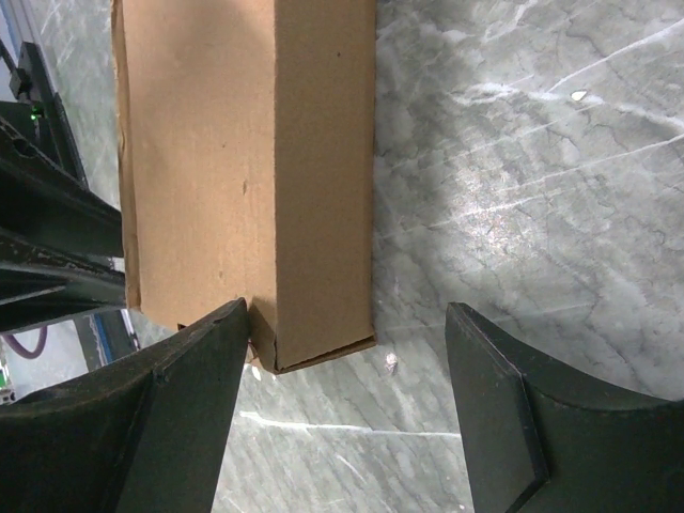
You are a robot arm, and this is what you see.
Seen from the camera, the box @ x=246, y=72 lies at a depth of 13.8 cm.
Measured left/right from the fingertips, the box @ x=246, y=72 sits 3.0 cm to the left.
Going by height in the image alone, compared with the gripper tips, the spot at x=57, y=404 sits lower.
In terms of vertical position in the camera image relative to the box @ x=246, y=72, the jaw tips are further down.
